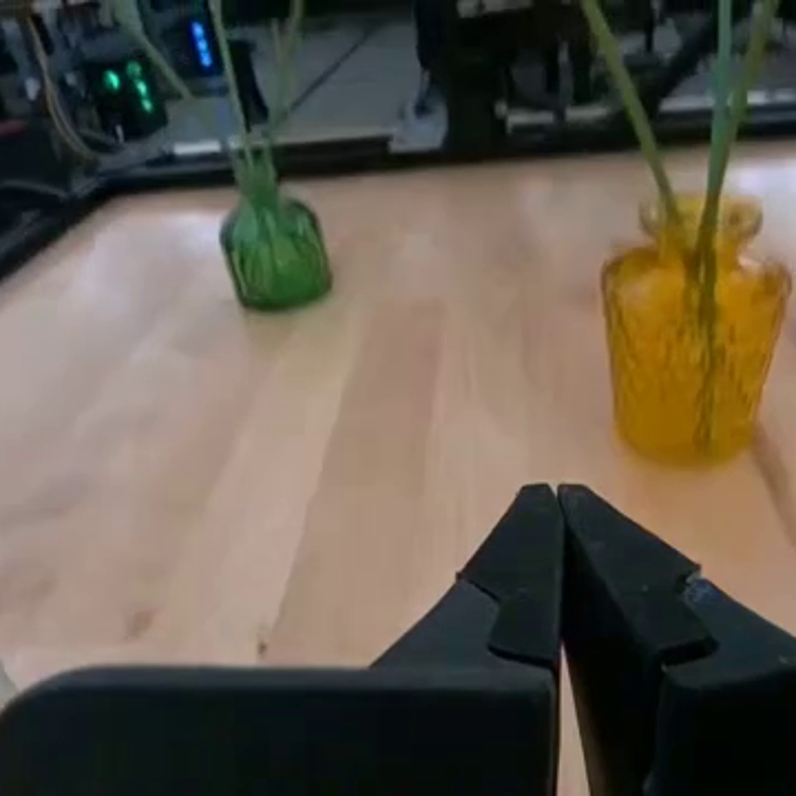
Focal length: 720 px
### How much is the width of the green vase, in meters? Tell me briefly.
Approximately 0.061 metres.

### the green vase or the stem located at x=606, y=45 nearer to camera
Tell me briefly.
The stem.

